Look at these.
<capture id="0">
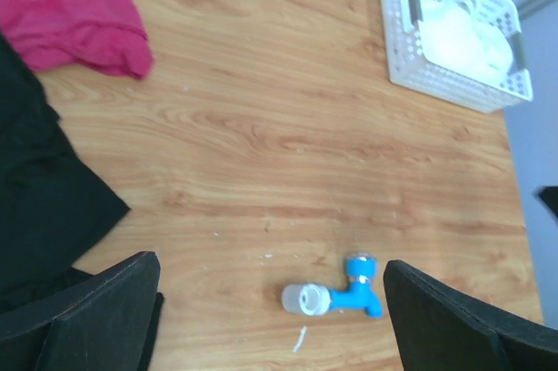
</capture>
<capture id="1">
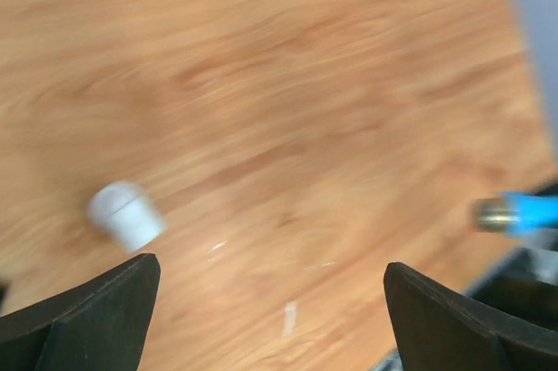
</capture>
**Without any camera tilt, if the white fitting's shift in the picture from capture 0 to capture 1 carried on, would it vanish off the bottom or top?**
top

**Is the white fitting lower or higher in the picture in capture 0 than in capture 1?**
lower

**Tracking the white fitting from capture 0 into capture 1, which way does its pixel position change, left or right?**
left

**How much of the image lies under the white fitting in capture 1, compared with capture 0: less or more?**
more

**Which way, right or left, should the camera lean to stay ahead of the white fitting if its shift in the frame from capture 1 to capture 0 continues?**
right

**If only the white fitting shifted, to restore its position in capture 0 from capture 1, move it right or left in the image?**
right

